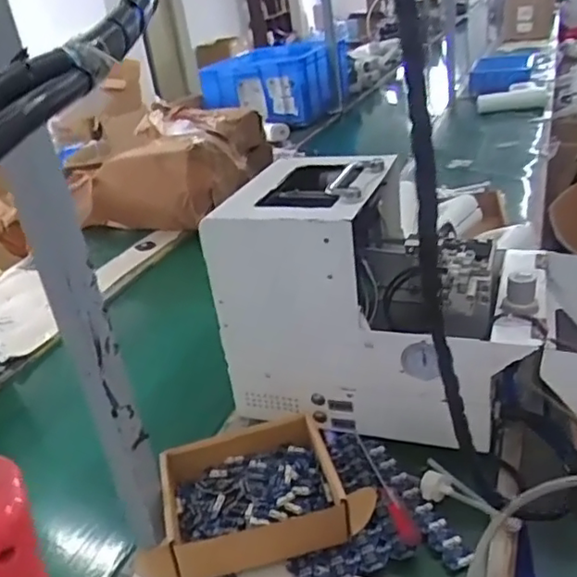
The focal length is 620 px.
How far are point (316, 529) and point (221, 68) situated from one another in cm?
212.7

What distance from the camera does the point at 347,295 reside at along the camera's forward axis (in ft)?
2.08

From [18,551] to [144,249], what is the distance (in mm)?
1235

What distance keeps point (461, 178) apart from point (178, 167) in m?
0.80

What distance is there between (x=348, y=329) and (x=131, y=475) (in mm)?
259

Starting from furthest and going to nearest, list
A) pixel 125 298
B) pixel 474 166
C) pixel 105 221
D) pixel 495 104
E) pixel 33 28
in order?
pixel 495 104
pixel 474 166
pixel 105 221
pixel 125 298
pixel 33 28

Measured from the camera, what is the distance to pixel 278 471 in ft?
2.07

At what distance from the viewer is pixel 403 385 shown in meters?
0.66

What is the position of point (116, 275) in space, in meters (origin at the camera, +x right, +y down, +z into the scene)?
(-0.378, -0.028, 1.349)

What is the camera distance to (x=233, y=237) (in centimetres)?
63.9

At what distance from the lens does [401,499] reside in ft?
1.98

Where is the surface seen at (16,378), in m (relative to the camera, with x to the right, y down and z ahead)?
(-0.435, 0.143, 0.982)

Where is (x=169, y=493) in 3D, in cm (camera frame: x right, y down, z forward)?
(-12.2, 20.9, 62.8)

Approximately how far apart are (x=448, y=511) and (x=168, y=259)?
848mm

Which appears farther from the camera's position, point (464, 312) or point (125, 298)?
point (125, 298)

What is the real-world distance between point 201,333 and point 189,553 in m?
0.84

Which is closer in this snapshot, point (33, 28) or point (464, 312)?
point (464, 312)

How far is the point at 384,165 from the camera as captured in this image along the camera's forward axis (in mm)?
736

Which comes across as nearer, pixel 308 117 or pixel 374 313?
pixel 374 313

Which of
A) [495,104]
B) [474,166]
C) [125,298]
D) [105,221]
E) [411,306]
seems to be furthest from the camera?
[495,104]

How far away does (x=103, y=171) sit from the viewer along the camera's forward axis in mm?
1366

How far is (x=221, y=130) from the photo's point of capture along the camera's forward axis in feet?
5.04

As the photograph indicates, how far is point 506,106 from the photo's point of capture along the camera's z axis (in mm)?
2334
